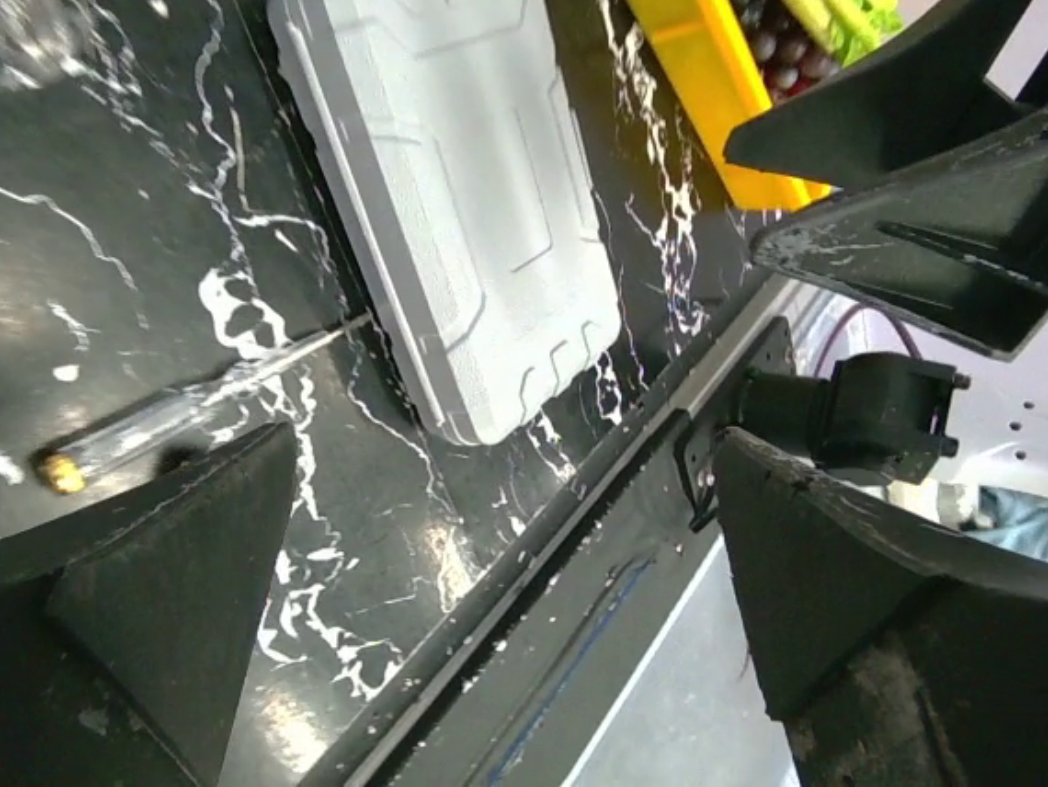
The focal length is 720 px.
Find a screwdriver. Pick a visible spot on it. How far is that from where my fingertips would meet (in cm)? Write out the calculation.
Where the fingertips would meet: pixel (499, 445), depth ≈ 14.9 cm
Screwdriver: pixel (184, 409), depth ≈ 25.3 cm
Ahead = object depth − fingertip depth = 25.3 − 14.9 = 10.4 cm
Right of the fingertips ≈ -11.3 cm
Down from the fingertips ≈ 0.1 cm
Total distance = √(ahead² + right² + down²) = √(10.4² + (-11.3)² + 0.1²) = 15.4 cm
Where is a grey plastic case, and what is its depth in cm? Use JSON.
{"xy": [418, 50], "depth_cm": 26.0}
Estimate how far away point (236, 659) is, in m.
0.119
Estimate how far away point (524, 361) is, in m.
0.315
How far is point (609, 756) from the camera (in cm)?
47.1
